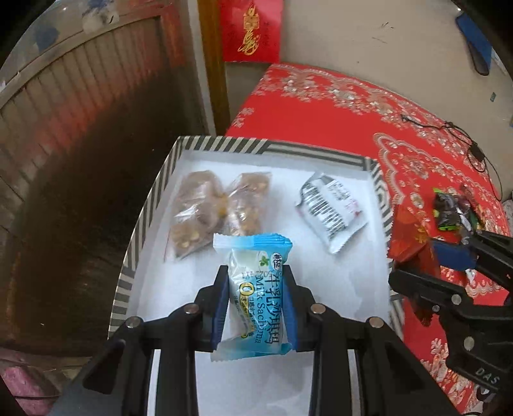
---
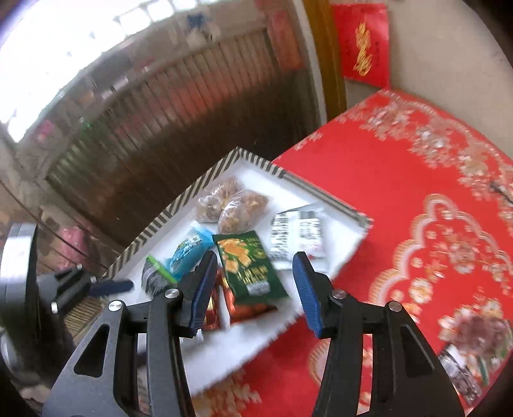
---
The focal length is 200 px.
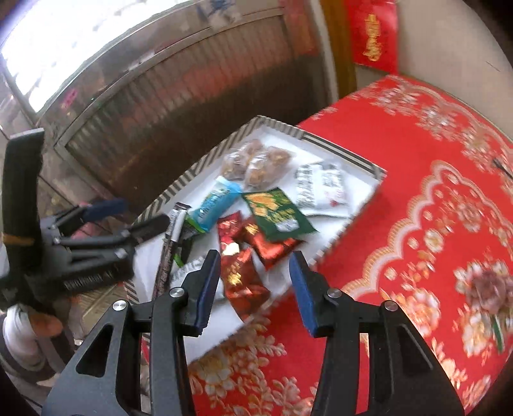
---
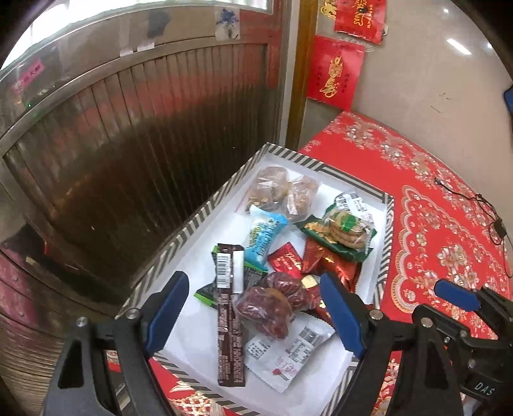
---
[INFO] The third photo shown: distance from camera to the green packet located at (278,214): 20 centimeters
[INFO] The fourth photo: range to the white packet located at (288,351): 15 centimeters
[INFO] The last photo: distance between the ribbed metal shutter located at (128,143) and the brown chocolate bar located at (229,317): 29 centimeters
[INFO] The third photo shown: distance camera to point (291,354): 15 centimeters
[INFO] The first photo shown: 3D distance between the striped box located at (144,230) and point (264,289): 12 centimeters
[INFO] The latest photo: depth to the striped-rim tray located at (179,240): 20 centimeters
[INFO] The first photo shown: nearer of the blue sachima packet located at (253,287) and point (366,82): The blue sachima packet located at (253,287)
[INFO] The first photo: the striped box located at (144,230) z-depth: 15 centimeters
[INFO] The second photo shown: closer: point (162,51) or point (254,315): Point (254,315)
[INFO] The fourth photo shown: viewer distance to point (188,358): 15 centimeters
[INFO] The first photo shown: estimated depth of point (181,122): 47 centimeters
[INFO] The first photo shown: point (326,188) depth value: 17 centimeters
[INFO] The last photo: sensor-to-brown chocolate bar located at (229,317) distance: 16 centimeters
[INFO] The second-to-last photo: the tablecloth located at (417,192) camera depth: 18 centimeters
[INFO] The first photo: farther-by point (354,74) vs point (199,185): 26 centimeters
